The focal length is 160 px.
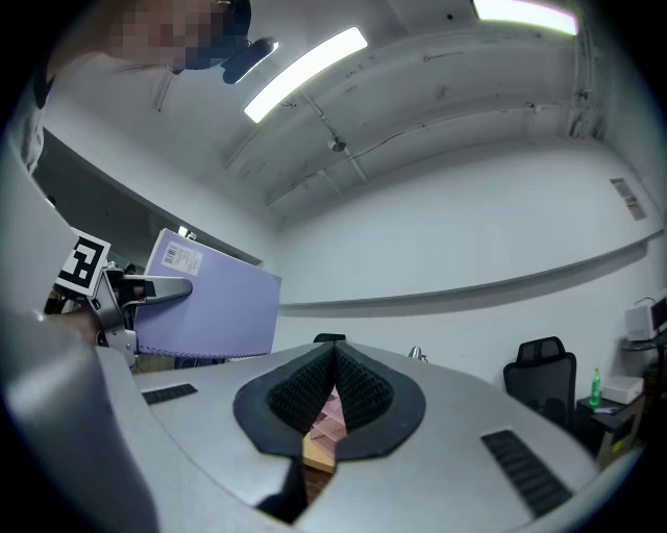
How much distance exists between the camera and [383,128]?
61.06 inches

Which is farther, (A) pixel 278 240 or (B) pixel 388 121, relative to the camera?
(A) pixel 278 240

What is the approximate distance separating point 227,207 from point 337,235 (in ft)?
5.586

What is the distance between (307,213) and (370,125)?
5.229 feet

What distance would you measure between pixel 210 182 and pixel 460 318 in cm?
335.1

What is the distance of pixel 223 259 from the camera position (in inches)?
9.95

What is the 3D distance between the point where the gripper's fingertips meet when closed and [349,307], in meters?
1.591

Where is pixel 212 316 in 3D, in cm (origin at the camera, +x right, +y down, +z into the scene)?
(-20.1, 8.6, 21.2)

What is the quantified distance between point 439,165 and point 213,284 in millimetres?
2285

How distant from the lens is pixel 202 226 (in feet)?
5.500

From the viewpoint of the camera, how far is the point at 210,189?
178.7 cm

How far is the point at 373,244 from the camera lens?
1.607 metres

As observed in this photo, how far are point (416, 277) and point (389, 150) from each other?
1.566 m

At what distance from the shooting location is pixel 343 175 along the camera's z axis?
79.86 inches

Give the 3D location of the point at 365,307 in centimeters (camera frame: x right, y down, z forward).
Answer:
(30.8, 43.8, 154.2)

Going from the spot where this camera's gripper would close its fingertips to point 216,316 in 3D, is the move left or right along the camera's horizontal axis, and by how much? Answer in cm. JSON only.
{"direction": "left", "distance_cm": 19.0}

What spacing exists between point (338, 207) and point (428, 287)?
1.582 meters

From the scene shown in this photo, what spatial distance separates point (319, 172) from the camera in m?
1.856

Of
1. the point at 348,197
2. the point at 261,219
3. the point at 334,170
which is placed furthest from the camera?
the point at 261,219

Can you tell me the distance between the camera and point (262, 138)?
1.626 m

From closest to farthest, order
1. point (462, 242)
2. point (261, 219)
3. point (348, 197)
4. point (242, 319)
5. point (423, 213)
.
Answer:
point (242, 319) → point (462, 242) → point (423, 213) → point (348, 197) → point (261, 219)

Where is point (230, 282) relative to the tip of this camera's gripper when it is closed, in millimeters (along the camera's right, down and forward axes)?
(-182, -20, 148)

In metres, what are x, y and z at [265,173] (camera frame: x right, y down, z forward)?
(-1.147, -1.506, 2.262)

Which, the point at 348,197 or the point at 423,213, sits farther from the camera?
the point at 348,197

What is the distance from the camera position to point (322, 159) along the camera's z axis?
2013 mm

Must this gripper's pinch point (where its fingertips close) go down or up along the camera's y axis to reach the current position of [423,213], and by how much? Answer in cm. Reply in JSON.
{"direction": "up", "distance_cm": 55.8}

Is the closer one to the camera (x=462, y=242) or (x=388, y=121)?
(x=462, y=242)
